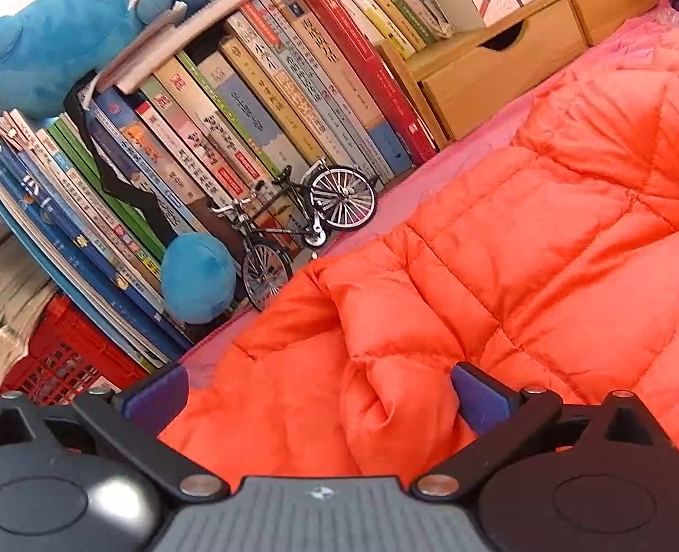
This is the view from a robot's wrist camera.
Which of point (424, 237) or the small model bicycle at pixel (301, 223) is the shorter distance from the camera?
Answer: point (424, 237)
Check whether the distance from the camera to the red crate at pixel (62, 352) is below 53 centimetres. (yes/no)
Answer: yes
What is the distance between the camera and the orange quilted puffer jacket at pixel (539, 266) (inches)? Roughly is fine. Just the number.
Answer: 6
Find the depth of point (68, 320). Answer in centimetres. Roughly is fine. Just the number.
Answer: 29
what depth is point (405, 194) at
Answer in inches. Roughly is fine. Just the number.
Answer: 14
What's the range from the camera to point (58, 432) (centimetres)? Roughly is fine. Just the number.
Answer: 7
